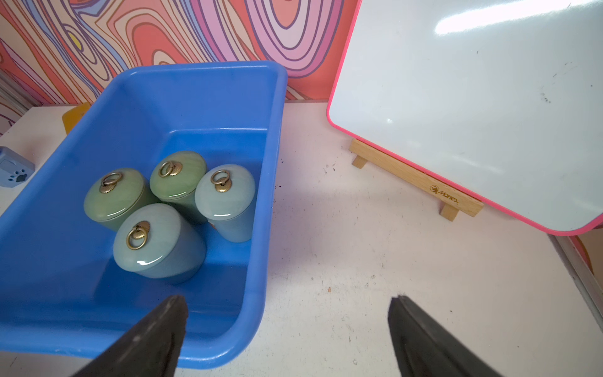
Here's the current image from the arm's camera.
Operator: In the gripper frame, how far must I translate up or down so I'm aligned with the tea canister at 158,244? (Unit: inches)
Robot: The TCP, moving up or down in the tool frame to center on the tea canister at 158,244, needs to go 3.0 in down.
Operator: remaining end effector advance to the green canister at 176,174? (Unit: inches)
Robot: 8.0 in forward.
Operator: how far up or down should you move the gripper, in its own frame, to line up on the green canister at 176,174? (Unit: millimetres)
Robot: The up/down offset of the green canister at 176,174 from the tool axis, in the tool frame, is 27 mm down.
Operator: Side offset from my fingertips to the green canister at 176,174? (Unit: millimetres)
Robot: 161 mm left to line up with the green canister at 176,174.
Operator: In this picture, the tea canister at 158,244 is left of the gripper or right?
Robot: I'm going with left.
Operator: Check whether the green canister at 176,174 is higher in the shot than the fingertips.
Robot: Yes.
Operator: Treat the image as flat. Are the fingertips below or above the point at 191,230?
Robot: The fingertips appear below the point at 191,230 in the image.
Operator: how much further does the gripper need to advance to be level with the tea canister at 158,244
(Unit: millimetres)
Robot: About 128 mm along the axis.
